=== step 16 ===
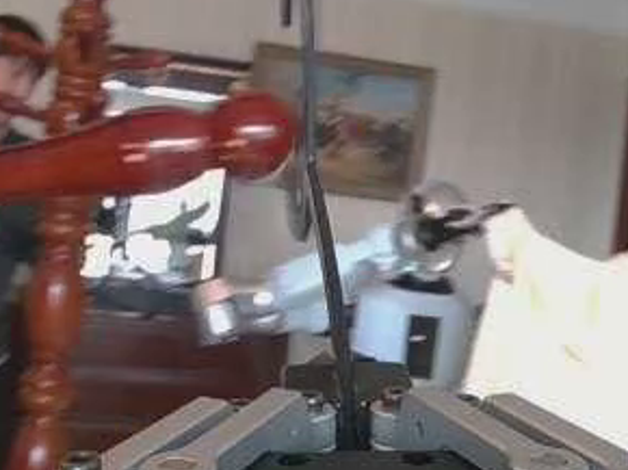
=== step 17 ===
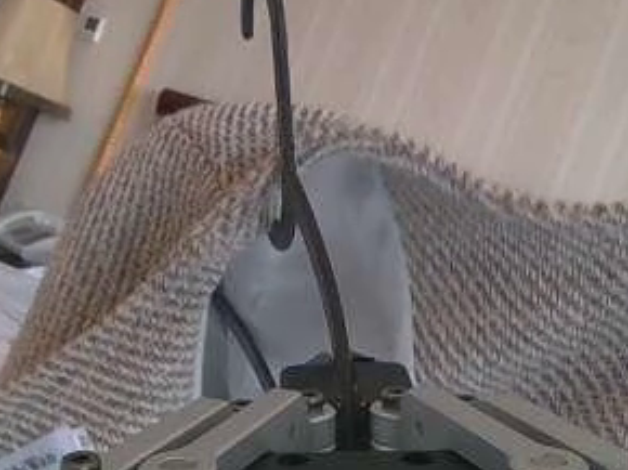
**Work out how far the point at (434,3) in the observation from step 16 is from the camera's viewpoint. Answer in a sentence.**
The point at (434,3) in the observation from step 16 sits about 3.77 m away.

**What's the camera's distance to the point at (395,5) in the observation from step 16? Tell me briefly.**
3.74 m, roughly.

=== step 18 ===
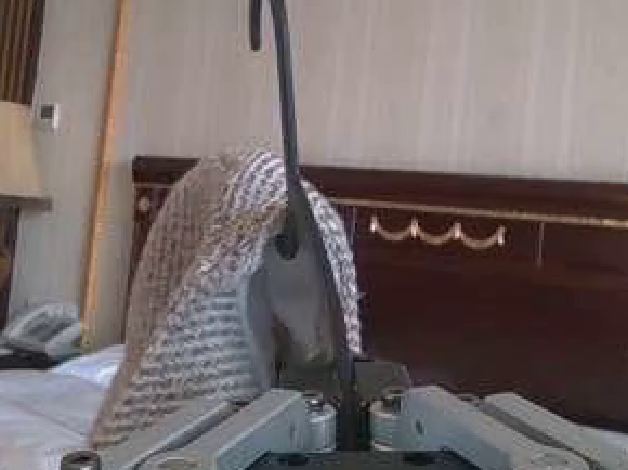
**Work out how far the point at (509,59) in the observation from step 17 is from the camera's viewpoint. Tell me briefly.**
Around 2.06 m.

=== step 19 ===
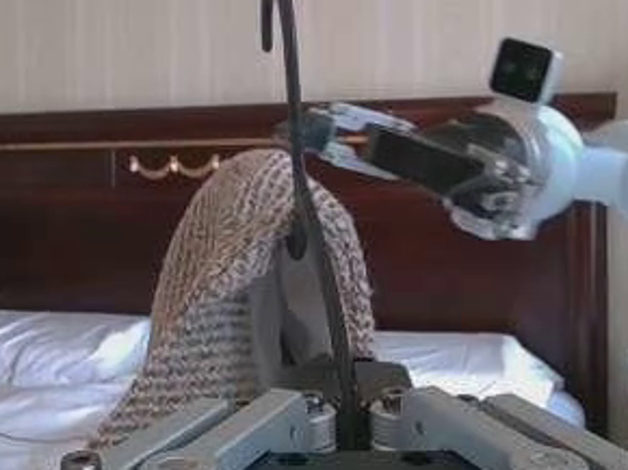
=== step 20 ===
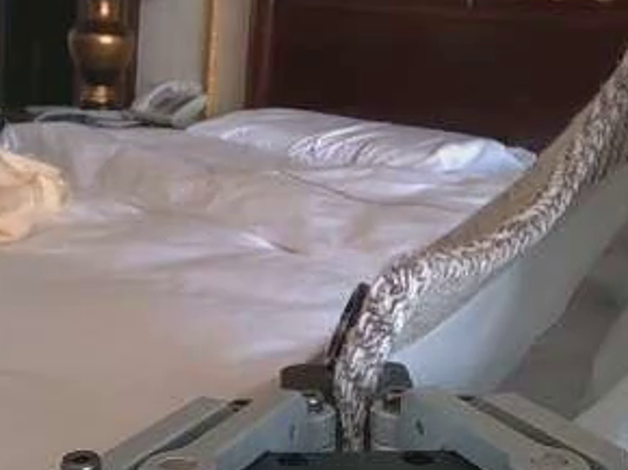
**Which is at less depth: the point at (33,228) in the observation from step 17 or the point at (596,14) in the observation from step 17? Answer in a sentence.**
The point at (596,14) in the observation from step 17 is in front.

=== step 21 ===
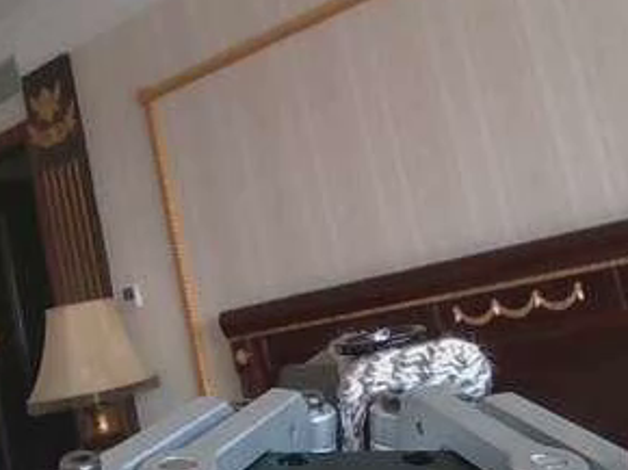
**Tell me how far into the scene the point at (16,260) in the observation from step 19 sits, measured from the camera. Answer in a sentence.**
I'd estimate 2.25 m.

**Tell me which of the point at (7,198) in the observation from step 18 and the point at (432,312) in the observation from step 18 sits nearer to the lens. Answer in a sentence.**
That would be the point at (432,312) in the observation from step 18.

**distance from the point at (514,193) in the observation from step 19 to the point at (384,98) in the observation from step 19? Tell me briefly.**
Approximately 1.47 m.

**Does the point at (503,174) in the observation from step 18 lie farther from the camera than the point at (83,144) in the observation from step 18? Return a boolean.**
false

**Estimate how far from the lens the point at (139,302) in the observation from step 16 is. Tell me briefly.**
Somewhere near 3.45 m.

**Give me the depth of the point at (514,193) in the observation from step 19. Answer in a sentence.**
It's about 0.57 m away.

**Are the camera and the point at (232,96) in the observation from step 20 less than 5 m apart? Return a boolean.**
true

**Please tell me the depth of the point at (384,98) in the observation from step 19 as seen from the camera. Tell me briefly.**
2.01 m, roughly.

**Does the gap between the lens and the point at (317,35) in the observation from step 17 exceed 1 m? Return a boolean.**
true

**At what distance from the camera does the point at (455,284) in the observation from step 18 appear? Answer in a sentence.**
It's roughly 2.05 m from the lens.

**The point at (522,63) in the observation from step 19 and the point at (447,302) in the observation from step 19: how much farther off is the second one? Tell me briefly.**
1.34 m farther.

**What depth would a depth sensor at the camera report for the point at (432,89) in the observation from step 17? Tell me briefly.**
Estimated at 2.14 m.

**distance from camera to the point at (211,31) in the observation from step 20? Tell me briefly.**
Somewhere near 2.71 m.

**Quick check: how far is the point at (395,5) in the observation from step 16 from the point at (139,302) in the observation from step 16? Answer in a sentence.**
It comes to 1.69 m.

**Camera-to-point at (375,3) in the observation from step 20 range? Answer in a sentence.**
That's 2.27 m.

